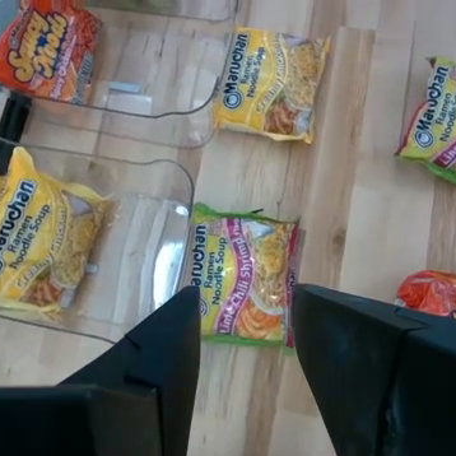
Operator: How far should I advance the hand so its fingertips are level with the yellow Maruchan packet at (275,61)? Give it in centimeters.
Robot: 40.2 cm
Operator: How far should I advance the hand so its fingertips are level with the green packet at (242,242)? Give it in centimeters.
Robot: 30.1 cm
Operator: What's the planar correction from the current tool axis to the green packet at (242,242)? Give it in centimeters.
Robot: 2.5 cm right and 9.9 cm down
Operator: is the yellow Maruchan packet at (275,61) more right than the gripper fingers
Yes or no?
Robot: yes
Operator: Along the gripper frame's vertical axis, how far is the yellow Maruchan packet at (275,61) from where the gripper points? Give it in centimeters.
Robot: 7.9 cm up
